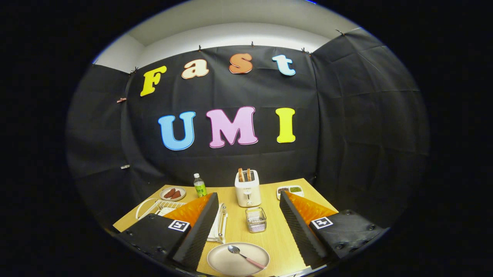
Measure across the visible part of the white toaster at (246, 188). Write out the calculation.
Real size: about 11.1 cm
Endpoints: (235, 190), (259, 187)
Size in the image = sqrt((259 - 235)^2 + (190 - 187)^2) = 24 px
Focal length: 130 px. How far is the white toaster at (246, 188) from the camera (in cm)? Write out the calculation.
Distance from the camera = focal length * real size / size in the image = 130 * 11.1 / 24 = 60.1 cm
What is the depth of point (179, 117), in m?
0.813
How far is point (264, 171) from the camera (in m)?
0.930
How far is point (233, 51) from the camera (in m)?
0.806
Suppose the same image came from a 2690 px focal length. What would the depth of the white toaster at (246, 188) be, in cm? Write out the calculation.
Distance from the camera = focal length * real size / size in the image = 2690 * 11.1 / 24 = 1244.1 cm
